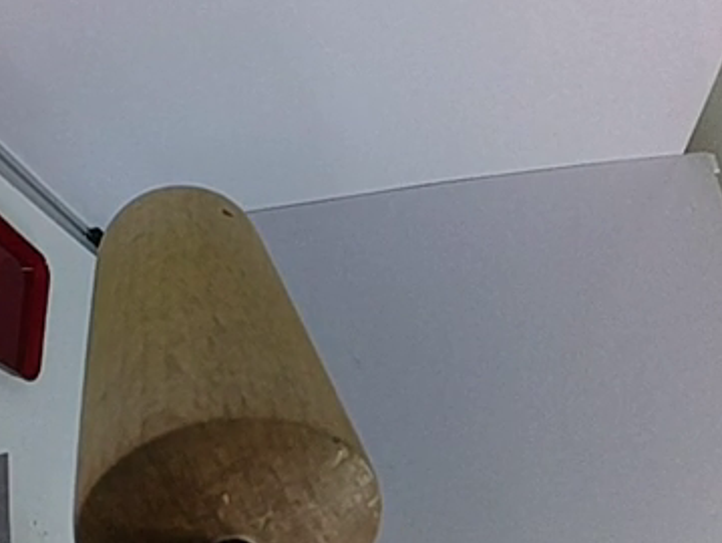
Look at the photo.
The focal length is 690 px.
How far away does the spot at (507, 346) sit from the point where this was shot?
0.919 metres or so.

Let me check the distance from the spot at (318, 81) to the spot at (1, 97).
Approximately 0.372 metres.

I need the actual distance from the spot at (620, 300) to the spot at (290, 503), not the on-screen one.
approx 0.918 metres

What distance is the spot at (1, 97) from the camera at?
Close to 0.698 metres.

